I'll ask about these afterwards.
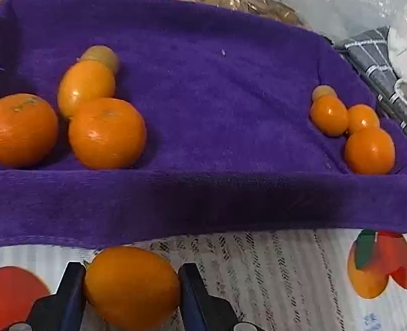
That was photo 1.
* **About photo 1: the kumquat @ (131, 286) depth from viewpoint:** 10 cm.
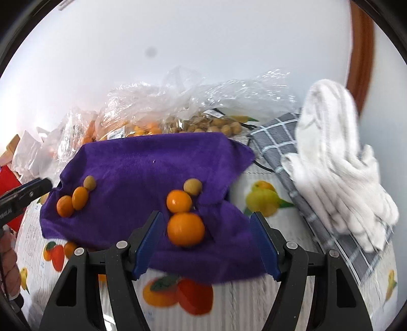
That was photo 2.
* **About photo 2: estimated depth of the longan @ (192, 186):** 21 cm.
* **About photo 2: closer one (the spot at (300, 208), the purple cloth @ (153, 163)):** The spot at (300, 208).
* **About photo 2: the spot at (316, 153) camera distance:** 20 cm.
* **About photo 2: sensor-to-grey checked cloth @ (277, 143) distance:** 24 cm.
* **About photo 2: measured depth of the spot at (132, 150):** 28 cm.
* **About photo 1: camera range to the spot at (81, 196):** 11 cm.
